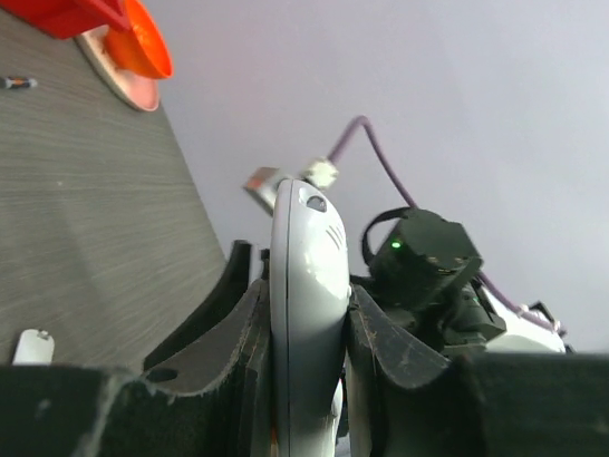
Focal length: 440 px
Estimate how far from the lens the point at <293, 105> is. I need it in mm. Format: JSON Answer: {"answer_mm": 776}
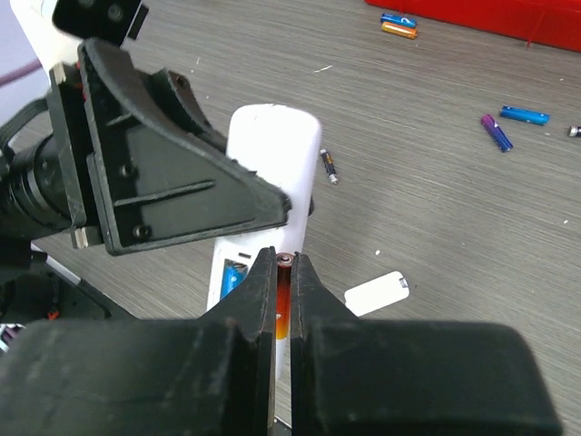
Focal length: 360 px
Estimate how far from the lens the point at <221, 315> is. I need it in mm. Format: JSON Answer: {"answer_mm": 82}
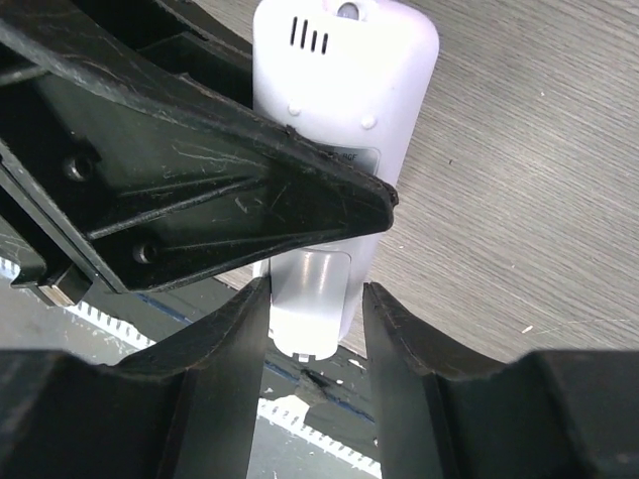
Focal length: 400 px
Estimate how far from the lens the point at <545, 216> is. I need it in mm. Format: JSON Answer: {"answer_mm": 246}
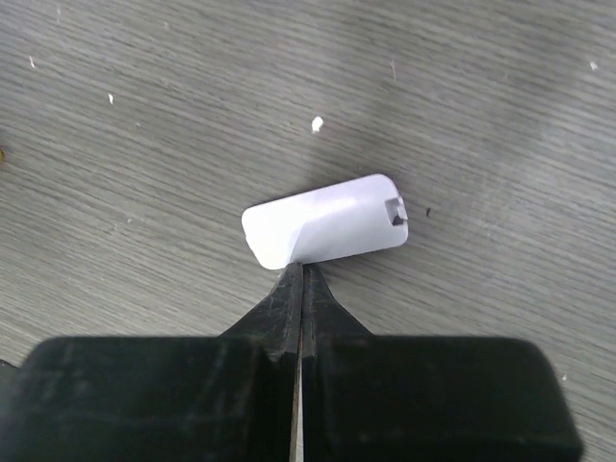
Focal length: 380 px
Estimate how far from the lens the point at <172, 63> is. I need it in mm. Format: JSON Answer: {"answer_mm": 131}
